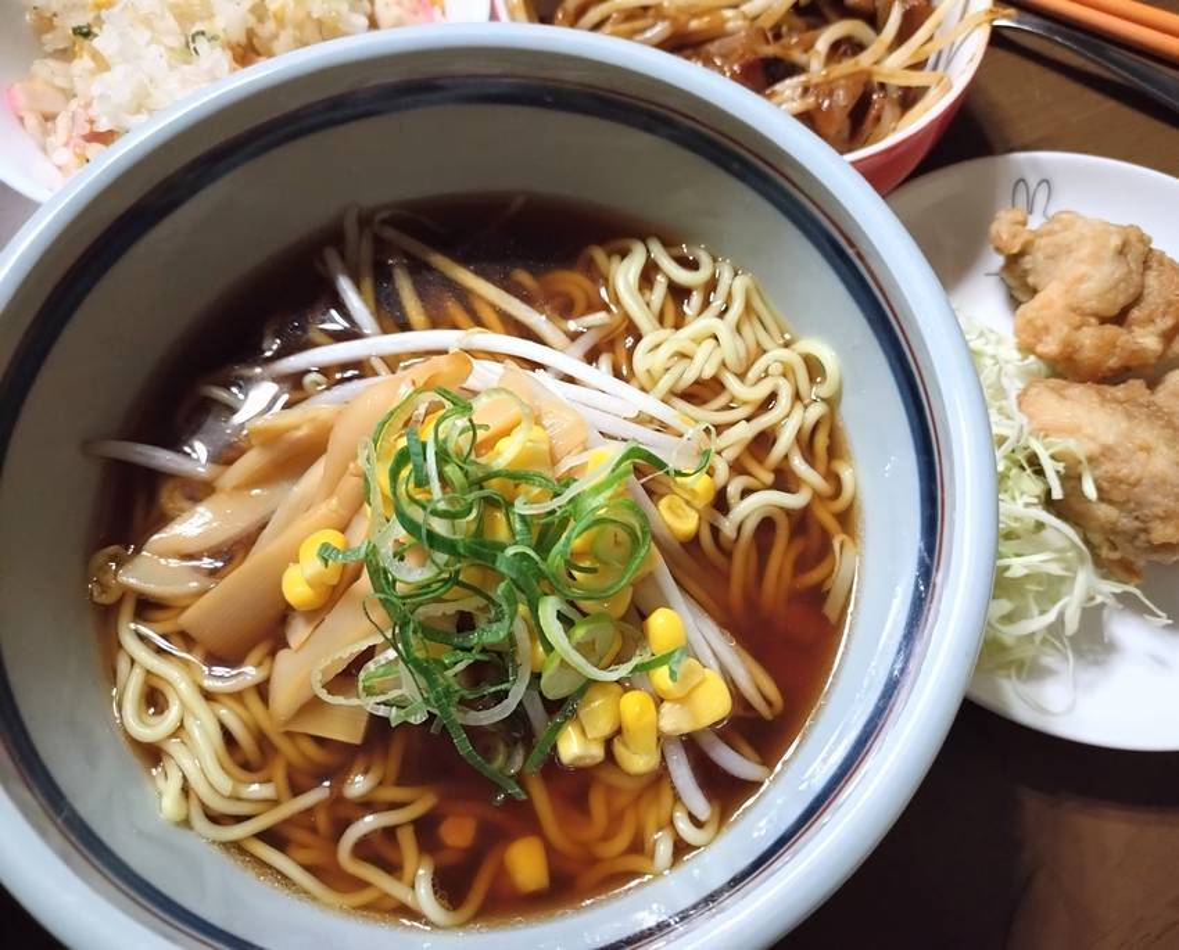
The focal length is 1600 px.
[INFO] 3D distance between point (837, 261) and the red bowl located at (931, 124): 3.9 inches.
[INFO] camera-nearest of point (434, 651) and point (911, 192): Point (434, 651).
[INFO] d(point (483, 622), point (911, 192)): 7.4 inches.
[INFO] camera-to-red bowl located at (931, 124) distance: 15.8 inches.
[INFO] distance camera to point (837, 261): 12.6 inches.
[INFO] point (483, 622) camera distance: 12.6 inches.
